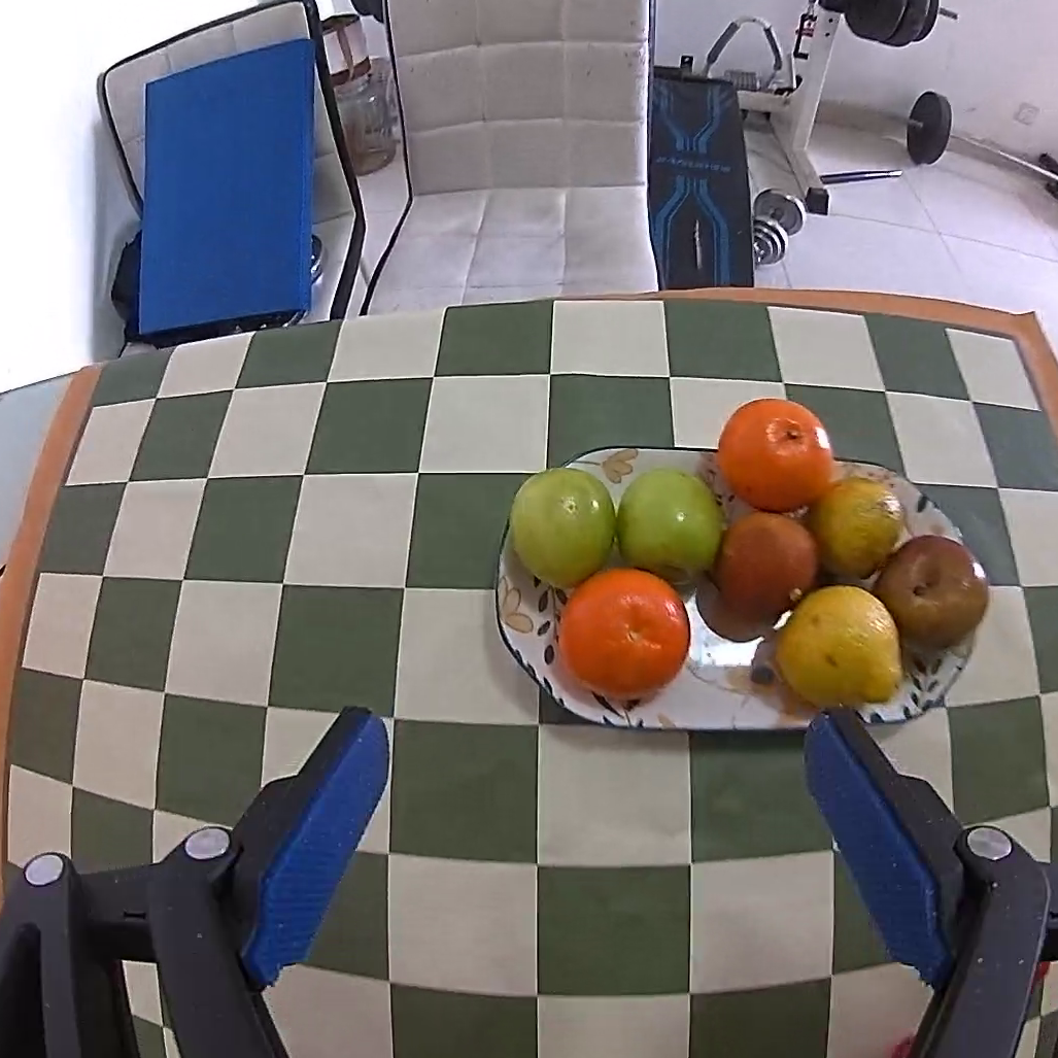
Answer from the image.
estimated depth of the plate at pixel (728,685) ... 320 mm
estimated depth of the green apple at pixel (562,522) ... 301 mm
width across the green apple at pixel (562,522) ... 51 mm
